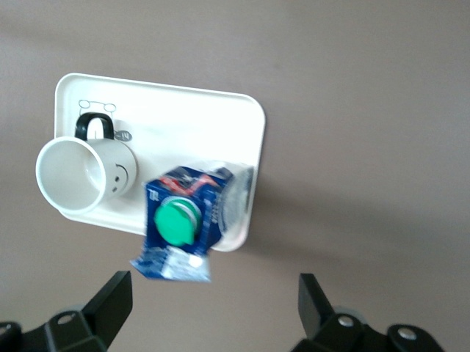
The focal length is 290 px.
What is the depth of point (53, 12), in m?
0.399
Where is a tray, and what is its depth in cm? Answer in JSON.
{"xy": [172, 126], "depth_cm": 40.0}
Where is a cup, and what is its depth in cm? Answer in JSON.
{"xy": [82, 172], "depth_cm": 41.4}
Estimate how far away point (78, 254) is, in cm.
46.4
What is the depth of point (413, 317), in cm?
39.6
